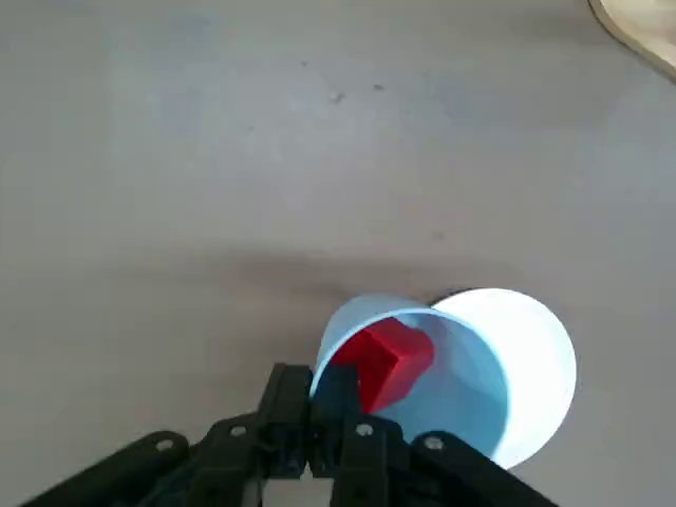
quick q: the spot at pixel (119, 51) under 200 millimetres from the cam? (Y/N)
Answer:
N.
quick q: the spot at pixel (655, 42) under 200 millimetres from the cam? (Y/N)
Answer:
N.
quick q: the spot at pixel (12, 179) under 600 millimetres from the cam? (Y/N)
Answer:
Y.
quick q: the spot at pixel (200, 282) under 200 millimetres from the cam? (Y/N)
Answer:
N.
